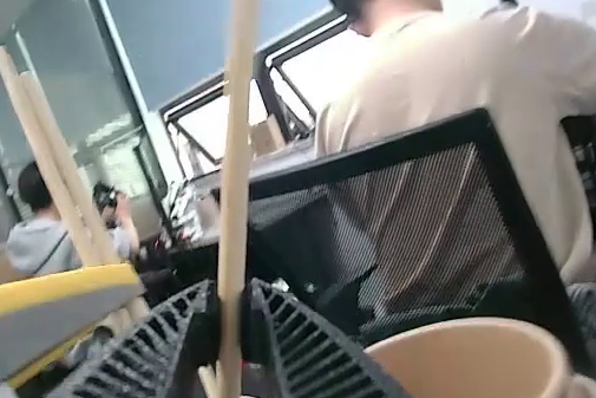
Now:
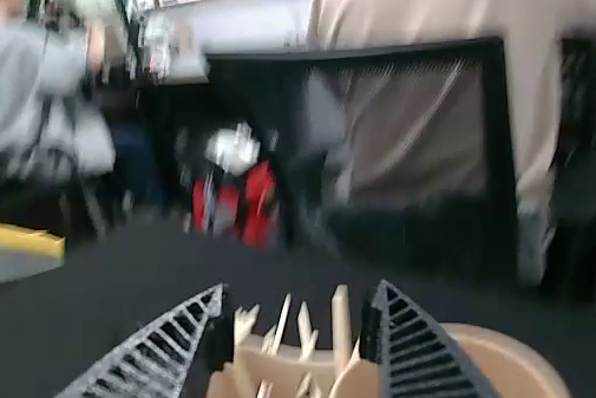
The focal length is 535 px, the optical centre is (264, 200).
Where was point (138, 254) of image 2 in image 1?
out of view
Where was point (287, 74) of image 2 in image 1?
[310, 210]
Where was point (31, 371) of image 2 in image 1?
out of view
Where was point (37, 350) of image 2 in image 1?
out of view
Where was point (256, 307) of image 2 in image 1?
out of view
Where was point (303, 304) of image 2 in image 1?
out of view
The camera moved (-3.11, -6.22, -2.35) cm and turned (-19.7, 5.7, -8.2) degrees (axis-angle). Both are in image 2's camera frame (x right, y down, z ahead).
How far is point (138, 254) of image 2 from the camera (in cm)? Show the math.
In image 1: out of view, so can't triangulate
Depth ≈ 65.1 cm
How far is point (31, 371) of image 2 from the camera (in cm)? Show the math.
In image 1: out of view, so can't triangulate
Depth ≈ 49.5 cm
